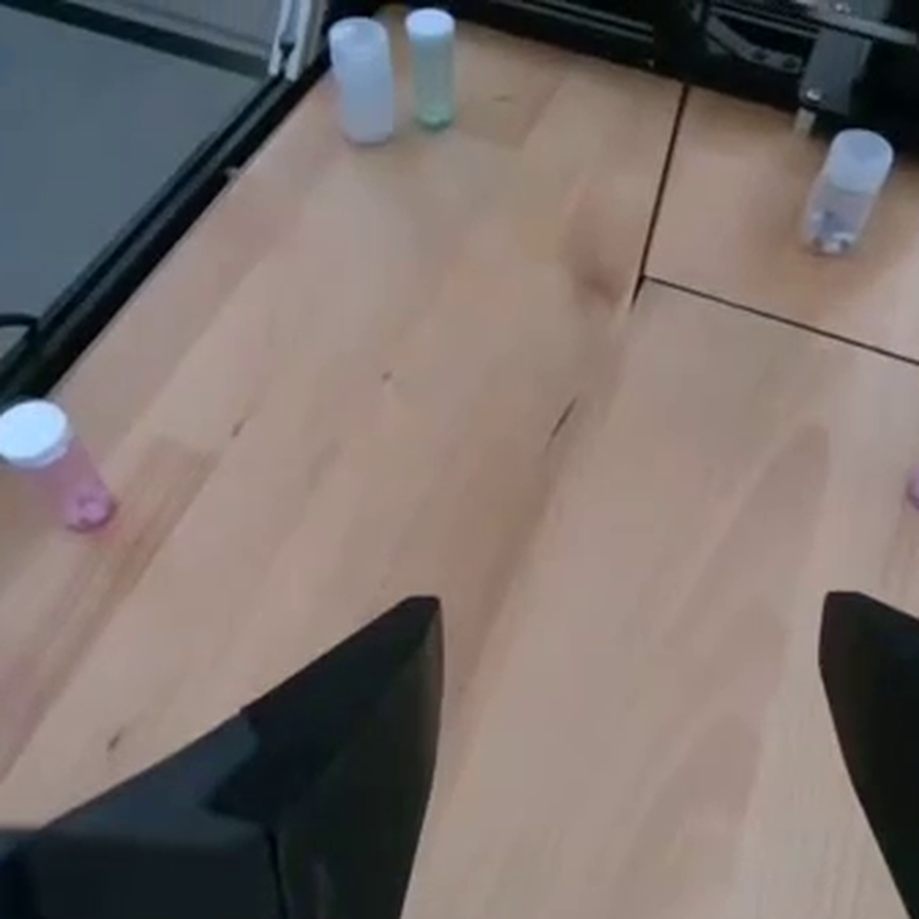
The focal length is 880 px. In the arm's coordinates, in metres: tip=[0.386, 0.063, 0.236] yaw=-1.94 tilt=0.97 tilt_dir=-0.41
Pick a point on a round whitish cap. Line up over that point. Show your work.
Round whitish cap: pixel (31, 432)
Going straight down, the gripper lands at: (560, 909)
Gap right in the image ≈ -0.204 m
Gap up in the image ≈ 0.157 m
Image right, in the arm's axes = (cos(yaw), sin(yaw)) = (cos(-1.94), sin(-1.94)) = (-0.361, -0.933)
Image up, in the arm's axes = (-sin(yaw), cos(yaw)) = (0.933, -0.361)
Move = gap right · image right + gap up · image up = -0.204 · (-0.361, -0.933) + 0.157 · (0.933, -0.361) = (0.220, 0.134) m
Target = tip + move = (0.386, 0.063) + (0.220, 0.134) = (0.606, 0.197) m
Length of the move = √(0.220² + 0.134²) = 0.258 m
Lined up before the move (within 0.02 m)? 0.258 ≥ 0.02, so no
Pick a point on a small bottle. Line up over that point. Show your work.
Small bottle: pixel (860, 154)
Going straight down, the gripper lands at: (560, 909)
Gap right in the image ≈ 0.151 m
Gap up in the image ≈ 0.357 m
Image right, in the arm's axes = (cos(yaw), sin(yaw)) = (cos(-1.94), sin(-1.94)) = (-0.361, -0.933)
Image up, in the arm's axes = (-sin(yaw), cos(yaw)) = (0.933, -0.361)
Move = gap right · image right + gap up · image up = 0.151 · (-0.361, -0.933) + 0.357 · (0.933, -0.361) = (0.279, -0.270) m
Target = tip + move = (0.386, 0.063) + (0.279, -0.270) = (0.665, -0.207) m
Length of the move = √(0.279² + (-0.270)²) = 0.388 m
Lined up before the move (within 0.02 m)? 0.388 ≥ 0.02, so no
